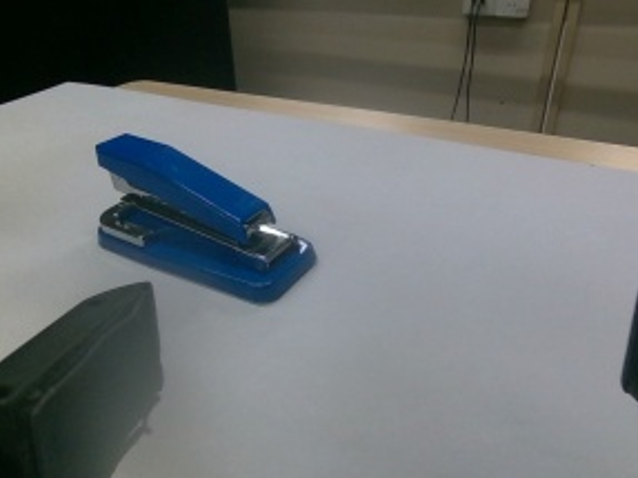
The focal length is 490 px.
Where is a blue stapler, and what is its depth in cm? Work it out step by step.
Pixel: (187, 225)
Edges: (180, 273), (215, 175)
Apparent size = √((215 - 180)² + (273 - 175)²) = 104 px
Physical size ≈ 5.6 cm
Depth = focal length · physical size / apparent size = 490 · 5.6 / 104 = 26.4 cm
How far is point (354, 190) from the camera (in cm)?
33.6
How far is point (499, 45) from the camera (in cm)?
133.5
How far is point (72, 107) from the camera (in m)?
0.512
